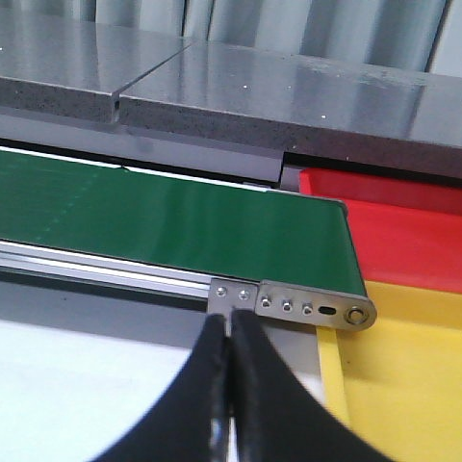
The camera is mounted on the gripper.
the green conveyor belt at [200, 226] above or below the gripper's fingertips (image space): above
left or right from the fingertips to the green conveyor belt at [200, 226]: left
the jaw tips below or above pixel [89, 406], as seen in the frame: above
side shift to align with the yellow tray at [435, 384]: right by 14.9 centimetres
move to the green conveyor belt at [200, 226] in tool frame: left by 2.5 centimetres; down by 6.8 centimetres; forward by 25.6 centimetres
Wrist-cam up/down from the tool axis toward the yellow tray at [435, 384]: down
